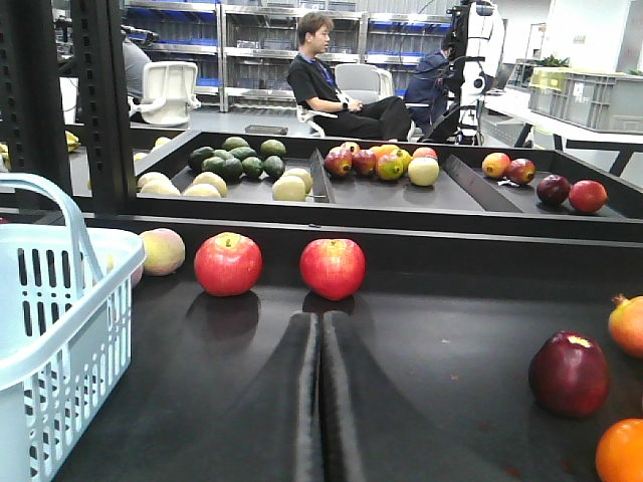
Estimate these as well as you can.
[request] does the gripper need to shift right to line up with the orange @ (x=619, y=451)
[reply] yes
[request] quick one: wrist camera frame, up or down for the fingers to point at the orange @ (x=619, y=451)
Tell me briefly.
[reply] Down, in the image.
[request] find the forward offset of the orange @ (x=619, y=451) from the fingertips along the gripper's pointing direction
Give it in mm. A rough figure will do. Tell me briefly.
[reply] Around 216 mm forward.
